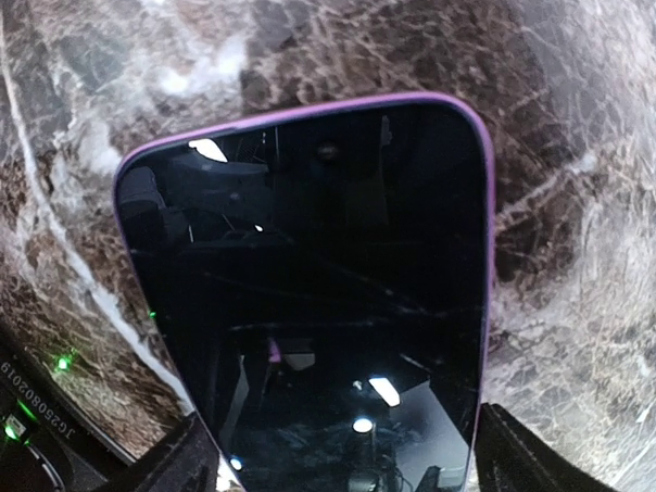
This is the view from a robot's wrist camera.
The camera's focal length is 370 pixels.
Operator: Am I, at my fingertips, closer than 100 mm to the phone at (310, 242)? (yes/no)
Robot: Yes
